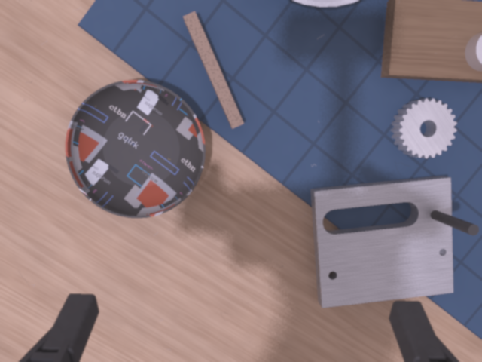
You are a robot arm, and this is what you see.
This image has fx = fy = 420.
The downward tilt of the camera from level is 82 deg.
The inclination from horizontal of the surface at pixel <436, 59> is 0 deg.
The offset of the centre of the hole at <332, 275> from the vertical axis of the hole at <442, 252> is 101 millimeters.
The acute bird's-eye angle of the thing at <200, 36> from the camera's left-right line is 66 deg.
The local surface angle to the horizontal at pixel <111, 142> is 0 deg.
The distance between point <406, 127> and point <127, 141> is 234 millimeters.
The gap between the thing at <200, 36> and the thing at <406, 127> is 131 millimeters.
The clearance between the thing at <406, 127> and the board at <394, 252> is 19 millimeters.
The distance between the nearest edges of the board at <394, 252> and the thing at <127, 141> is 97 millimeters.
